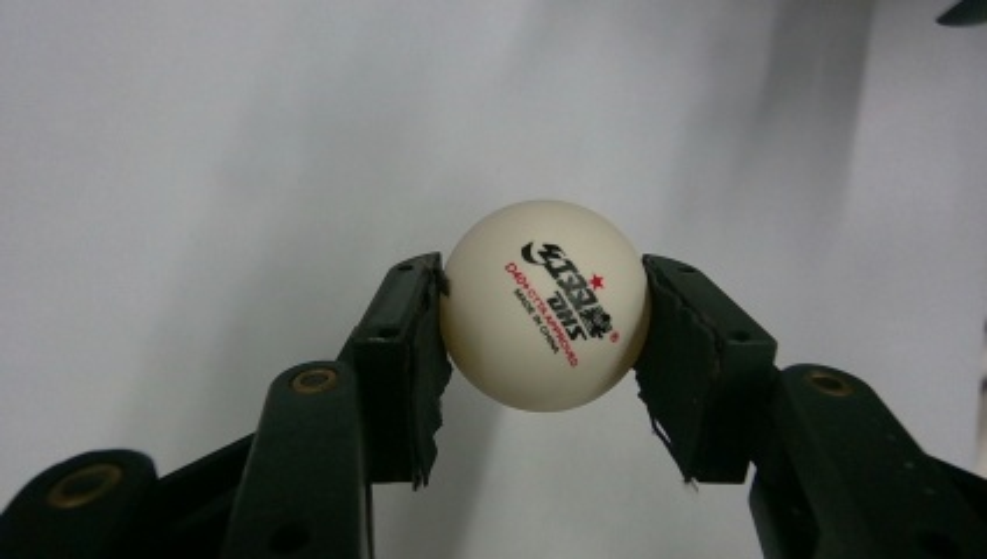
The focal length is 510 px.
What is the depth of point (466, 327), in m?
0.077
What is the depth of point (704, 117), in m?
0.193
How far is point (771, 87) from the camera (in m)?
0.196
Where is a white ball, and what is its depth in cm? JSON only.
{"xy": [545, 308], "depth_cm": 7.1}
